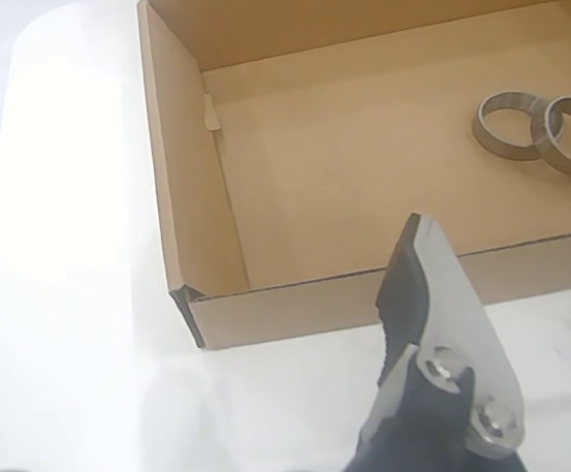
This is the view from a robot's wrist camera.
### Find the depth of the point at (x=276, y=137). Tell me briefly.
Approximately 32.1 cm.

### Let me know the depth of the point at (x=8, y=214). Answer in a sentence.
Its depth is about 29.5 cm.

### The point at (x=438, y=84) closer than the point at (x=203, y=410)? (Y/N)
N

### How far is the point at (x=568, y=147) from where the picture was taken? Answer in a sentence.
The camera is 31.8 cm from the point at (x=568, y=147).

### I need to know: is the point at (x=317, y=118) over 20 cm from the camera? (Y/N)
Y

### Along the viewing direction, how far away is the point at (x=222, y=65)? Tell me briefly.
Around 35.4 cm.

